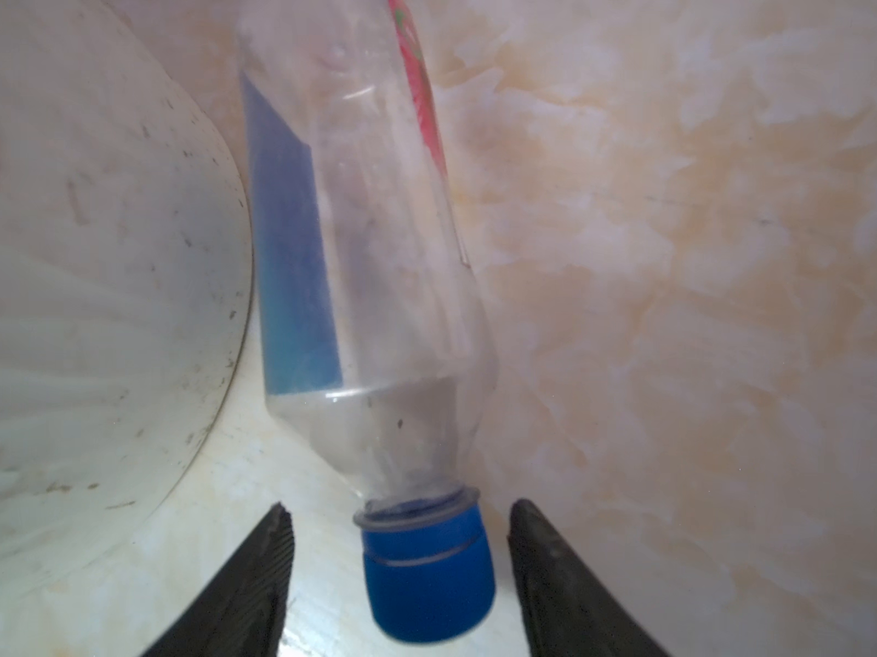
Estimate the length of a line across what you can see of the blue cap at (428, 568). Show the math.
Real span ~ 2.8 cm
Endpoints: (366, 581), (491, 557)
Span in pixels = sqrt((491 - 366)**2 + (581 - 557)**2) = 127 px
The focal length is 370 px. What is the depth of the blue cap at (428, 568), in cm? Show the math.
Depth = focal length * real span / span in pixels = 370 * 2.8 / 127 = 8.2 cm
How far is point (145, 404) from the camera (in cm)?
10.5
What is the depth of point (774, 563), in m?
0.094
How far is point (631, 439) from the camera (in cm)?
10.7
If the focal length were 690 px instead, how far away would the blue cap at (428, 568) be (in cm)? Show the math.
Depth = focal length * real span / span in pixels = 690 * 2.8 / 127 = 15.2 cm
